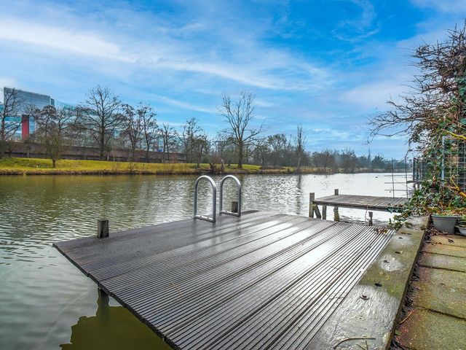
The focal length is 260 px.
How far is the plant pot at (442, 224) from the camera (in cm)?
369.3
